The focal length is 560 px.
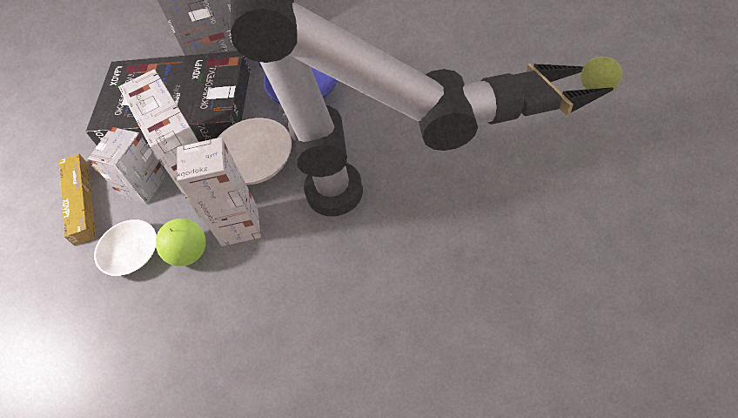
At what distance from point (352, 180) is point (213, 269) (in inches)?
11.64

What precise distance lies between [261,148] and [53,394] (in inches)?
22.15

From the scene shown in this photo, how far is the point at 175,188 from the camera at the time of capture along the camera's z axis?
3.652 feet

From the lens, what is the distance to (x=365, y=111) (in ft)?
3.83

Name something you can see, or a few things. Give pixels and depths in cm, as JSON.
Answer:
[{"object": "box", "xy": [77, 200], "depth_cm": 107.8}, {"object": "bowl", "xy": [125, 247], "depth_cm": 104.5}]

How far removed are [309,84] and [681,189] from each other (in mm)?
673

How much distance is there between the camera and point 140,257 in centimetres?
103.0

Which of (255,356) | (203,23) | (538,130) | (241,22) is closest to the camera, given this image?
(241,22)

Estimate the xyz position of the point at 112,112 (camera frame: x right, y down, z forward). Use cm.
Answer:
(-53.3, -20.0, 117.1)

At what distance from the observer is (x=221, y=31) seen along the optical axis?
4.015 feet

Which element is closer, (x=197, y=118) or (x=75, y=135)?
(x=197, y=118)

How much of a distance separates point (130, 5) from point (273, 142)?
66.6 cm

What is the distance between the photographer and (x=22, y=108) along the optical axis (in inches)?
50.86

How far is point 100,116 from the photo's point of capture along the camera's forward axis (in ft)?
3.84

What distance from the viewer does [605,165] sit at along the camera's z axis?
3.373 feet

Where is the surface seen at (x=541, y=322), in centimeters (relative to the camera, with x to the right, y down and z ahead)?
(27.1, 17.8, 88.4)

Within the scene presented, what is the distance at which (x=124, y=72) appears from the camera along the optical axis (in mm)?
1235

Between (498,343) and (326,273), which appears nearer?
(498,343)
